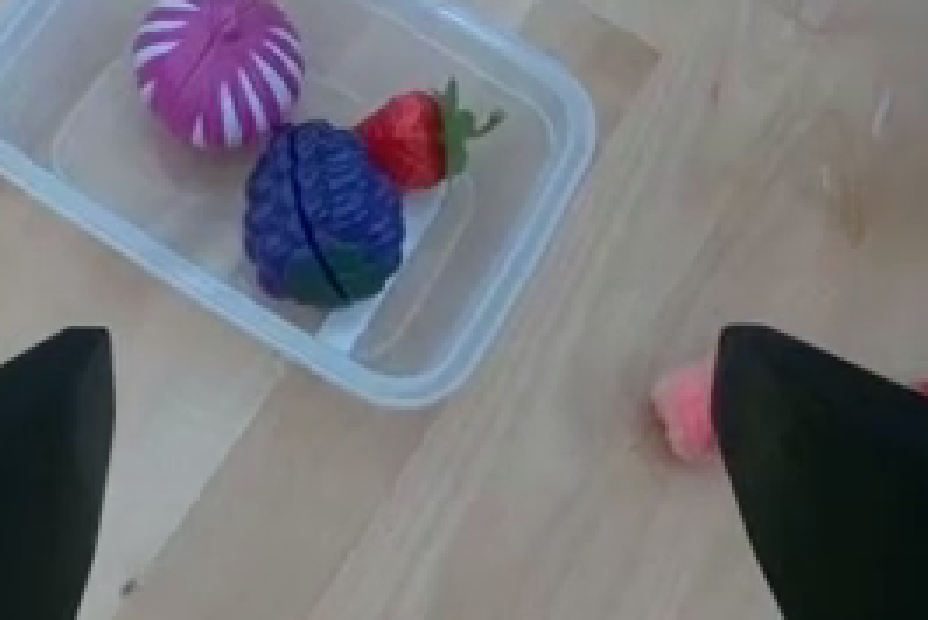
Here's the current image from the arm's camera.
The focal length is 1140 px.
Starting above the pink striped ball, does the gripper need to move left in the image to reach the small strawberry seen at [414, 141]?
no
Turned a quarter turn counterclockwise, would the pink striped ball sit above the small strawberry seen at [414, 141] in the picture?
no
